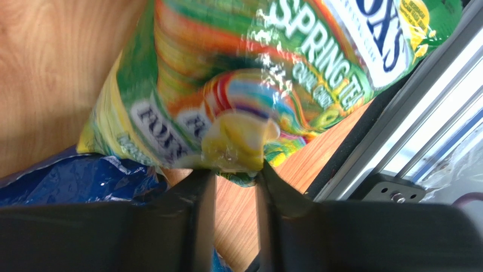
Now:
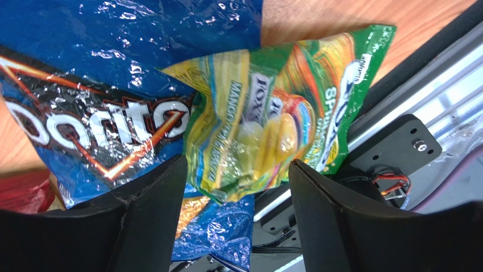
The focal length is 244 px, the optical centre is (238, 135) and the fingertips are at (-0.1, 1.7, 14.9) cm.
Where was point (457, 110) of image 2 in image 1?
[426, 153]
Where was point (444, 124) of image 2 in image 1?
[418, 166]
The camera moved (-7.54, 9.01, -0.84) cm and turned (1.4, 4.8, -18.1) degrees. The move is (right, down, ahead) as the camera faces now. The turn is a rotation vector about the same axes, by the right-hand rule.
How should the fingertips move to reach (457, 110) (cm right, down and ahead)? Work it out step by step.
In image 1: (426, 153)
Lens distortion: small
Corrected for the turn = (426, 153) rotated by (-1.4, -4.8, 18.1) degrees = (382, 209)
Parallax in y = 209 - 110 = 99 px
Pixels from centre = 209 - 135 = 74 px
Depth = (focal length * move down - pixels from centre * move ahead) / parallax = (244 * 9.01 - 74 * (-0.84)) / 99 = (2198.44 - (-62.16)) / 99 = 2260.6 / 99 = 22.8 cm
Right of the camera ~ 20.8 cm
Down from the camera ~ -2.3 cm
Offset = (right, down, depth) - fingertips = (20.8, -2.3, 22.8) - (-0.1, 1.7, 14.9) = (20.9, -4.0, 7.9) cm
Would closing now pinch that exact spot? no
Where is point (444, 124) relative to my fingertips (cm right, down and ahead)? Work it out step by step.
In image 1: (418, 166)
Lens distortion: small
Corrected for the turn = (418, 166) rotated by (-1.4, -4.8, 18.1) degrees = (371, 219)
Parallax in y = 219 - 124 = 95 px
Pixels from centre = 219 - 135 = 84 px
Depth = (focal length * move down - pixels from centre * move ahead) / parallax = (244 * 9.01 - 84 * (-0.84)) / 95 = (2198.44 - (-70.56)) / 95 = 2269 / 95 = 23.9 cm
Right of the camera ~ 20.5 cm
Down from the camera ~ -1.1 cm
Offset = (right, down, depth) - fingertips = (20.5, -1.1, 23.9) - (-0.1, 1.7, 14.9) = (20.6, -2.8, 9.0) cm
Would closing now pinch that exact spot? no
